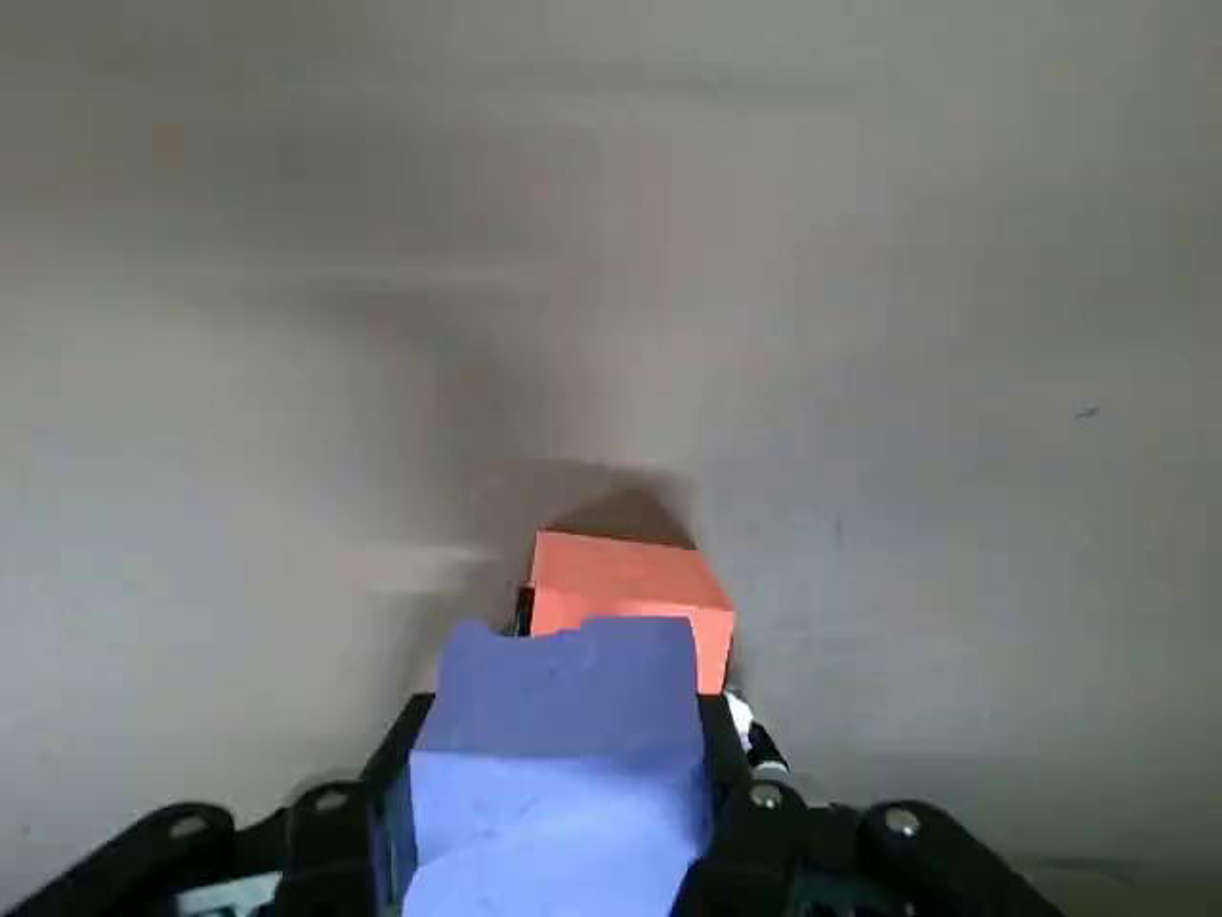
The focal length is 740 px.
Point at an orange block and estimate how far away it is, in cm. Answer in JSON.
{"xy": [583, 577], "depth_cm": 22.6}
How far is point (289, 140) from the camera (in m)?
0.248
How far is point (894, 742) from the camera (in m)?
0.302
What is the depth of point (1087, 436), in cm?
28.2
